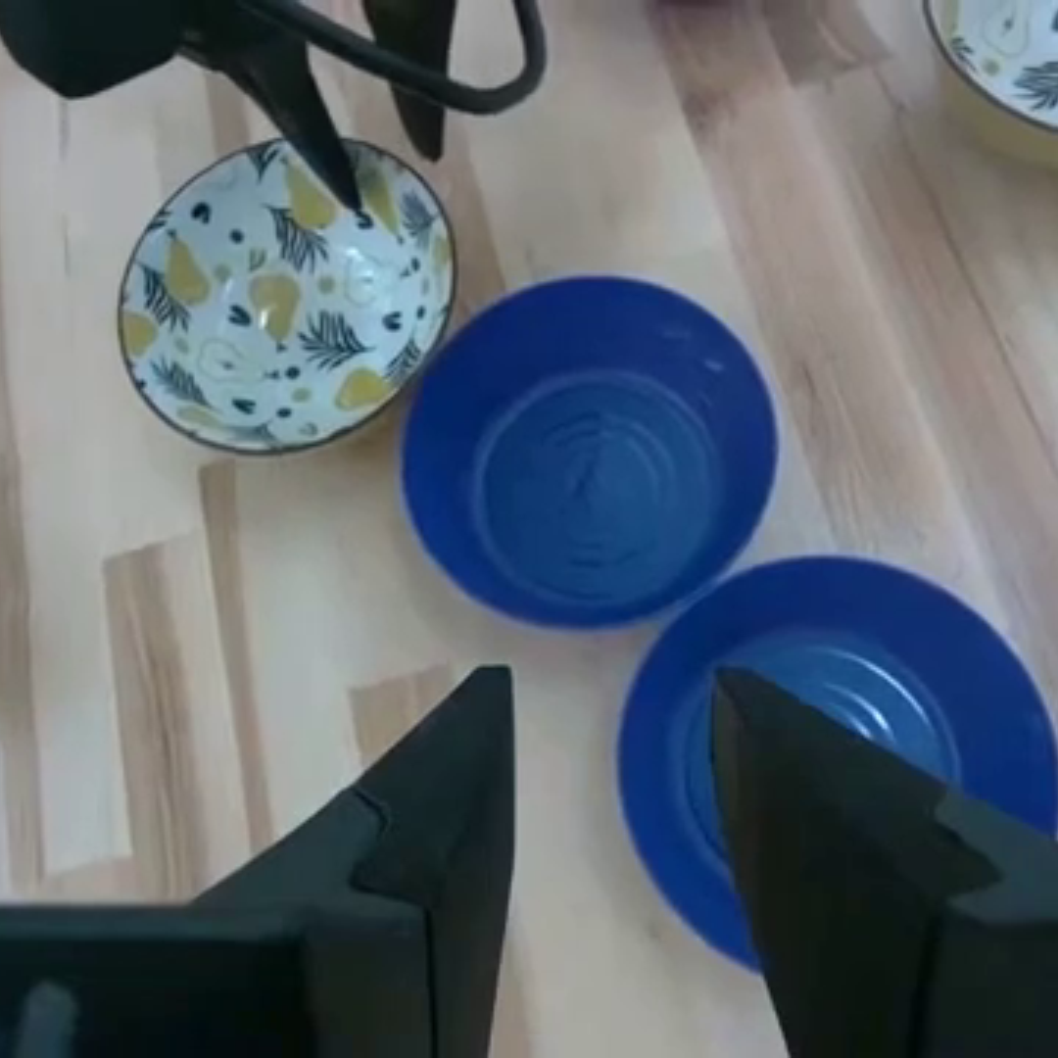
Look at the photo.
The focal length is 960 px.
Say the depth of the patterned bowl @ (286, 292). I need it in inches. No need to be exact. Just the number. 15
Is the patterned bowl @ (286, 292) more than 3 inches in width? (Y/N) Y
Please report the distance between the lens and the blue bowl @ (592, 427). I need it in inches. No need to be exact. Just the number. 14
